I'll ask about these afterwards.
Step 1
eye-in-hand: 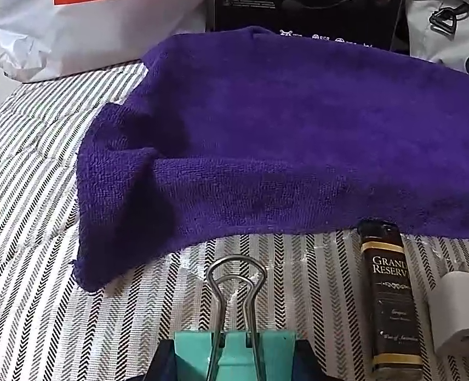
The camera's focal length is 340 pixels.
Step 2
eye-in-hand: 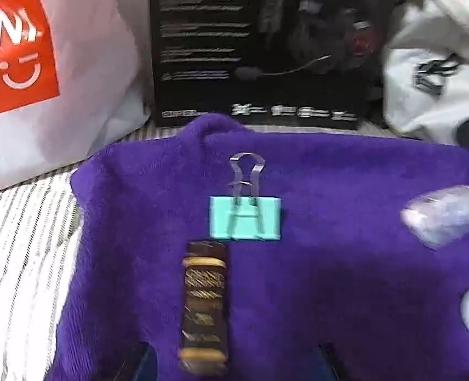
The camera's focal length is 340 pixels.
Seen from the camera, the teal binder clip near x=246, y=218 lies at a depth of 20.8 centimetres.
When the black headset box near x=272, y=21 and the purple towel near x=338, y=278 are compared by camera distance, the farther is the black headset box.
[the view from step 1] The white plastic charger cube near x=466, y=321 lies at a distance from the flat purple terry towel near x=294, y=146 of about 14.0 centimetres.
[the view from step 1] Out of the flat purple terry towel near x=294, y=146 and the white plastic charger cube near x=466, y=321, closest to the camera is the white plastic charger cube.
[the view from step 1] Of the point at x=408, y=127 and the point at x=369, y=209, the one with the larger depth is the point at x=408, y=127.
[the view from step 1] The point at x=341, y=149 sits 20.8 centimetres from the camera.
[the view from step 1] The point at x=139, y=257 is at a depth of 14.3 centimetres.
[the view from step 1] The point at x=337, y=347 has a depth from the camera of 11.7 centimetres.
